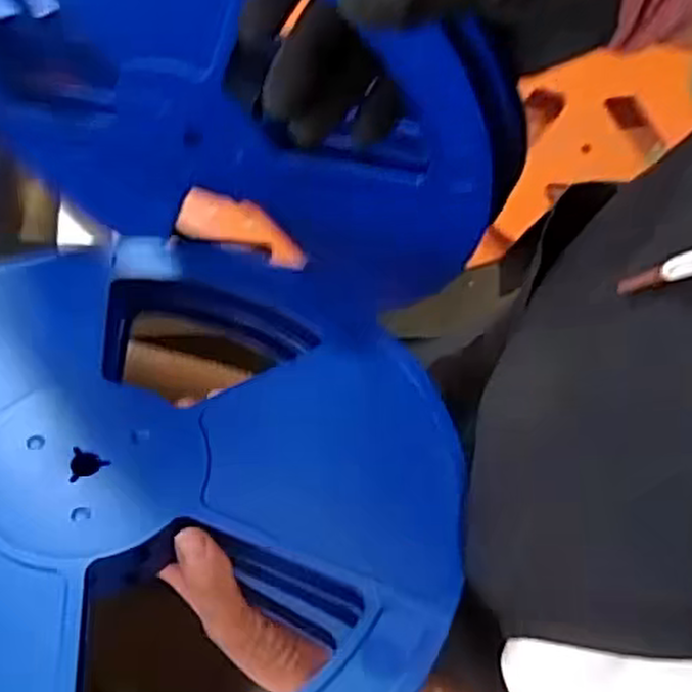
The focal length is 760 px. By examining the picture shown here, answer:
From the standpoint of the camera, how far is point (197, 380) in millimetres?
664

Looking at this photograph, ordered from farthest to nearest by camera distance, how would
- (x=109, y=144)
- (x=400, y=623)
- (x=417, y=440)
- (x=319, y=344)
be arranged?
1. (x=109, y=144)
2. (x=319, y=344)
3. (x=417, y=440)
4. (x=400, y=623)

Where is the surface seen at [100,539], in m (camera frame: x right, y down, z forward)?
(-0.099, 0.078, 0.290)

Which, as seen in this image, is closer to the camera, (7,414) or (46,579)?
(46,579)

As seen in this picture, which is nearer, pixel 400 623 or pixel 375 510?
pixel 400 623

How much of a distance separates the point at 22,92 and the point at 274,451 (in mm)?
278

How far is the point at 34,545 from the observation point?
285 millimetres

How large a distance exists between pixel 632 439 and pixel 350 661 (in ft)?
0.401

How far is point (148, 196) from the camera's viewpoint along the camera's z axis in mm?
506

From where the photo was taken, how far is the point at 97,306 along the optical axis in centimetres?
39.6

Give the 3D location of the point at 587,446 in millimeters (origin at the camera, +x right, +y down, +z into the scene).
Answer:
(73, 33, 250)

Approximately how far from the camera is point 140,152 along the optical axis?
465 millimetres

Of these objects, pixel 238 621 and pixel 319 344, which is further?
pixel 319 344

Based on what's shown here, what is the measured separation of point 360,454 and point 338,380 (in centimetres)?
4.4

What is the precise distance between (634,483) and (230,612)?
0.555 ft

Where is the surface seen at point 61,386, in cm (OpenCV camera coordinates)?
(-13.5, 1.9, 34.7)

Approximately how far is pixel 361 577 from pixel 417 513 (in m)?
0.039

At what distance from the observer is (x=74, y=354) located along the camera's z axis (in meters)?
0.367

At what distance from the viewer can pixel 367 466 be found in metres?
0.334

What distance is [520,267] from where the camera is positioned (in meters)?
0.610

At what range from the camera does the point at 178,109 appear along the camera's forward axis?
41.9 cm

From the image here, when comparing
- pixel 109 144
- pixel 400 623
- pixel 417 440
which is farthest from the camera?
pixel 109 144

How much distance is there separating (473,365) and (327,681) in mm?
271
